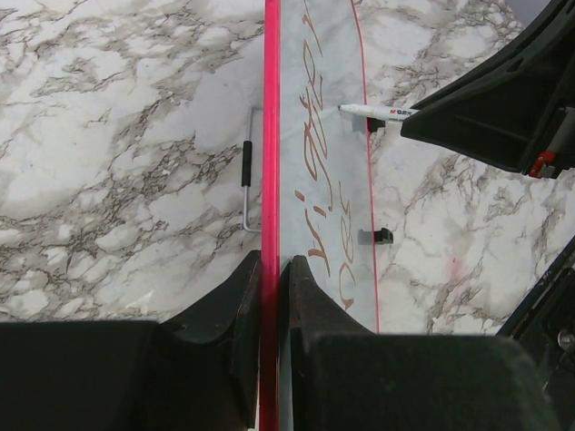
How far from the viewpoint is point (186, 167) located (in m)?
0.388

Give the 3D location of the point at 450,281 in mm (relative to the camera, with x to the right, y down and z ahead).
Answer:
(207, 84, 448)

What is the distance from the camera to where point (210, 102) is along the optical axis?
16.24 inches

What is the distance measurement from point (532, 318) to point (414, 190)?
23.8 centimetres

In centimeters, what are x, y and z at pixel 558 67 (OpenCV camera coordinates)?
(14.0, -7.7, 18.2)

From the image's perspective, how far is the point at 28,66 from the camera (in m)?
0.367

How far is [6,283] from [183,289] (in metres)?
0.154

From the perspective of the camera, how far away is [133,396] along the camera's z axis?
0.035m

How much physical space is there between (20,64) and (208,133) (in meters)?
0.199

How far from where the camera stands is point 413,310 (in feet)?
1.391

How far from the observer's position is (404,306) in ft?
1.385

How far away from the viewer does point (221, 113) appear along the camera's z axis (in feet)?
1.356

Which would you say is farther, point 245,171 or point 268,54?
point 245,171

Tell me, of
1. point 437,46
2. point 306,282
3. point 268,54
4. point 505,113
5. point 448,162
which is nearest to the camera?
point 306,282

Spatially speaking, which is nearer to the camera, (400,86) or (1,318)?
(1,318)

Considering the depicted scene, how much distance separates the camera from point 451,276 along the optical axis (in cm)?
45.0

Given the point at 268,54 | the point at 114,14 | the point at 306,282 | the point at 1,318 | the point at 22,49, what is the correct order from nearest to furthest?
1. the point at 306,282
2. the point at 268,54
3. the point at 1,318
4. the point at 22,49
5. the point at 114,14

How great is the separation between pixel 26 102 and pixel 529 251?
0.642 meters

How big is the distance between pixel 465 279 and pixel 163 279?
0.369 m

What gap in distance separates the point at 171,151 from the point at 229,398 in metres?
0.352

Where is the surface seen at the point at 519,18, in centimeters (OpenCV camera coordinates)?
(40.0, -34.0, 61.0)

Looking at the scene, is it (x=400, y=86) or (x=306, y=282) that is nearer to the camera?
(x=306, y=282)

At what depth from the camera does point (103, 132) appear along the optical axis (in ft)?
1.220
